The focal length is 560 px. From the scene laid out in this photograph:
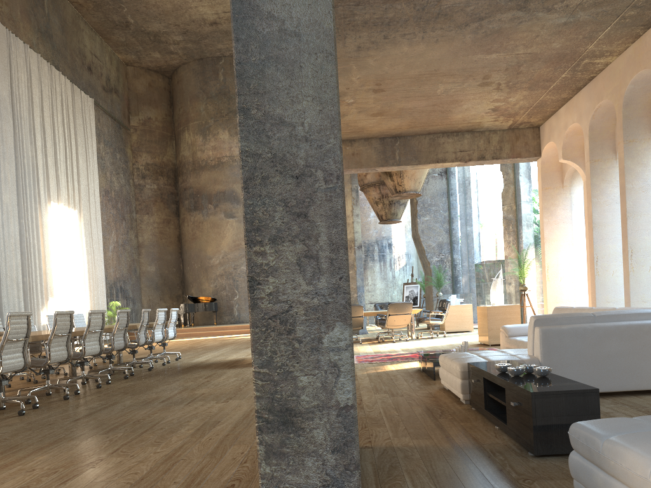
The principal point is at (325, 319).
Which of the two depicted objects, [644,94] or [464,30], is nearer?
[464,30]

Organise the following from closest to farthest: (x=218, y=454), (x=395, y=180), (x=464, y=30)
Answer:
1. (x=218, y=454)
2. (x=464, y=30)
3. (x=395, y=180)

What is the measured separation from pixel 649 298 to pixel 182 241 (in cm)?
2102

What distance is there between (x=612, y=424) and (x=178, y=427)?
3.27 m

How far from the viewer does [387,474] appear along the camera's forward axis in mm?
2955

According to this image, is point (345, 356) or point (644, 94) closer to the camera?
point (345, 356)

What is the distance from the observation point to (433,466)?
120 inches

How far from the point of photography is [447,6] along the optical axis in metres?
5.63

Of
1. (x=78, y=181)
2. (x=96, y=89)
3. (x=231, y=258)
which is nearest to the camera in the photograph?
(x=78, y=181)

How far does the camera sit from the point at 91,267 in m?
18.9

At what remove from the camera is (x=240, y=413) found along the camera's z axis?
16.1ft

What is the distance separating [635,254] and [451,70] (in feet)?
11.0

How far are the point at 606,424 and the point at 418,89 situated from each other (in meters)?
6.62

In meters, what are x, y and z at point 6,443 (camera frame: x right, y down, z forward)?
(-2.44, 0.95, 4.27)

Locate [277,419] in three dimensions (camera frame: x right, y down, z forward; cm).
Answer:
(-21, 44, 244)

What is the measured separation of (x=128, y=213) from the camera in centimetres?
2305

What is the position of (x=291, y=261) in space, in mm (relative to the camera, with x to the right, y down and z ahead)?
(-147, -252, 2421)

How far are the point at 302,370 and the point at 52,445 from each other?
264 centimetres

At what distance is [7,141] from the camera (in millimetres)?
14445

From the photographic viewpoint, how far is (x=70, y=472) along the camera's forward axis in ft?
11.0

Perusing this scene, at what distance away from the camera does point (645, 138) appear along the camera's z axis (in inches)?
279

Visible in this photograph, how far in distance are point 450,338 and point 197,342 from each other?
26.9 ft

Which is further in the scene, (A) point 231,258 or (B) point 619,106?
(A) point 231,258
